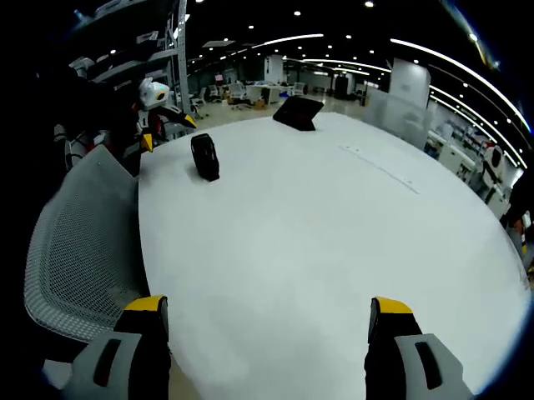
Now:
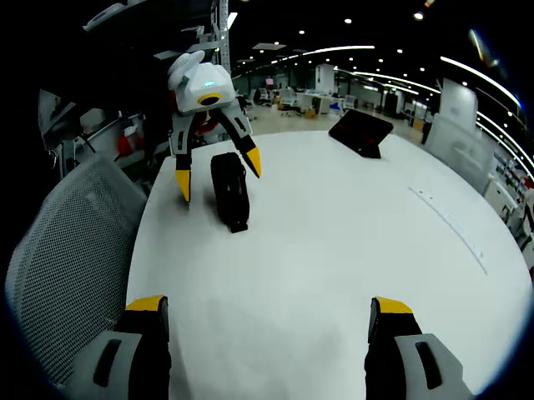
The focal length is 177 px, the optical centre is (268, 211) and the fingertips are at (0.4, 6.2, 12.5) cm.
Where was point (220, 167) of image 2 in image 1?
[198, 142]
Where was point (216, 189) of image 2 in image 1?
[195, 157]
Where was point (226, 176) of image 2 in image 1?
[203, 146]
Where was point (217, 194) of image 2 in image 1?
[196, 161]
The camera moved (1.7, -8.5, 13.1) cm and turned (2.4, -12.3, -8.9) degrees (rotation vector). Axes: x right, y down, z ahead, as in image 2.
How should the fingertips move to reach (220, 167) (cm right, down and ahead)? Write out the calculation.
Same point in image 1: (198, 142)
Lens distortion: too large to triangulate
Depth by eye ≈ 23.9 cm
Right of the camera ≈ -6.8 cm
Down from the camera ≈ -6.1 cm
Offset = (right, down, depth) - fingertips = (-6.8, -6.1, 23.9) - (0.4, 6.2, 12.5) = (-7.2, -12.3, 11.4) cm
Would closing now pinch that exact spot? no
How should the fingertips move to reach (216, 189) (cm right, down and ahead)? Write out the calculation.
Same point in image 1: (195, 157)
Lens distortion: too large to triangulate
Depth by eye ≈ 24.5 cm
Right of the camera ≈ -7.5 cm
Down from the camera ≈ -3.1 cm
Offset = (right, down, depth) - fingertips = (-7.5, -3.1, 24.5) - (0.4, 6.2, 12.5) = (-7.9, -9.3, 12.0) cm
Would closing now pinch that exact spot? no
